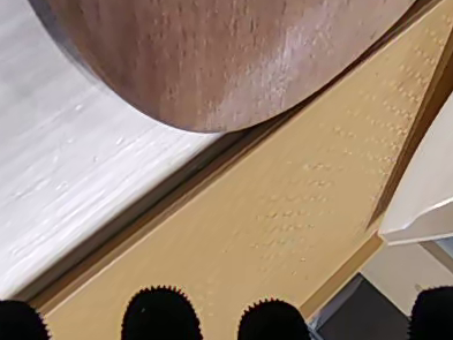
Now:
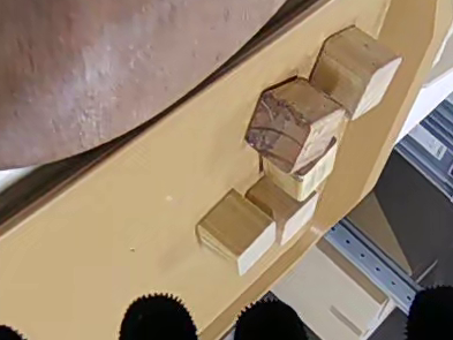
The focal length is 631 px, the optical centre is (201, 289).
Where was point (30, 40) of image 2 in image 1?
[261, 22]
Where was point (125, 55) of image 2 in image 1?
[311, 35]
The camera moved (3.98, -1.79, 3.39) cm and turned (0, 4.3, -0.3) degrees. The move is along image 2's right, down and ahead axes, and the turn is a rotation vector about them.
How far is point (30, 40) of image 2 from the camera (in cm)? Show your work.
In image 1: (261, 22)
Lens distortion: small
Without the rotation = (261, 22) rotated by (0, -4.3, 0.3) degrees = (215, 23)
Shift in x = 215 - 30 = 185 px
Pixels from centre = 215 - 201 = 14 px
Depth = (focal length * move right - pixels from centre * move ahead) / shift = (631 * 3.98 - 14 * 3.39) / 185 = (2511.38 - 47.46) / 185 = 2463.92 / 185 = 13.3 cm
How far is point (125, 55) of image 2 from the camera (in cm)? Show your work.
In image 1: (311, 35)
Lens distortion: small
Without the rotation = (311, 35) rotated by (0, -4.3, 0.3) degrees = (264, 38)
Shift in x = 264 - 125 = 139 px
Pixels from centre = 264 - 201 = 63 px
Depth = (focal length * move right - pixels from centre * move ahead) / shift = (631 * 3.98 - 63 * 3.39) / 139 = (2511.38 - 213.57) / 139 = 2297.81 / 139 = 16.5 cm
